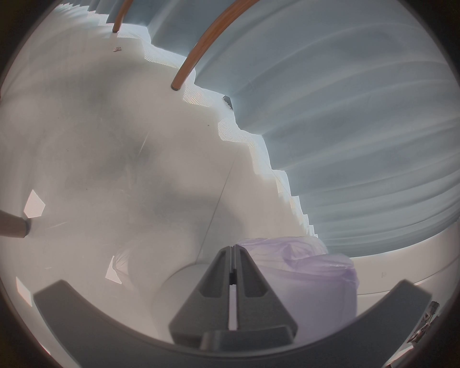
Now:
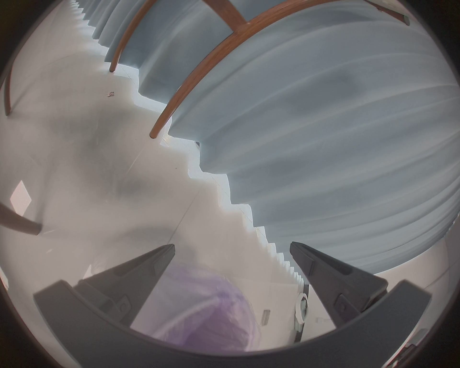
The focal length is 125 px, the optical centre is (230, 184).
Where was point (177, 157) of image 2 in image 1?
[207, 113]
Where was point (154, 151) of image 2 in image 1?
[178, 106]
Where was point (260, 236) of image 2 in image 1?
[294, 207]
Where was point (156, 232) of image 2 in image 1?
[195, 207]
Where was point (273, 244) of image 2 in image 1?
[306, 216]
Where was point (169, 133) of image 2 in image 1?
[197, 82]
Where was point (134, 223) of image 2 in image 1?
[165, 196]
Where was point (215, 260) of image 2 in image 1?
[261, 235]
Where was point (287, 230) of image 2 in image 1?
[324, 199]
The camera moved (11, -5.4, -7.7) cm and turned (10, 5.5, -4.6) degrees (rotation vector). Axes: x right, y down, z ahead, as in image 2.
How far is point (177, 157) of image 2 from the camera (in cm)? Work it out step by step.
In image 1: (207, 113)
Lens distortion: too large to triangulate
Depth ~ 43.7 cm
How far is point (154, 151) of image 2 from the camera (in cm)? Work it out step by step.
In image 1: (178, 106)
Lens distortion: too large to triangulate
Depth ~ 36.8 cm
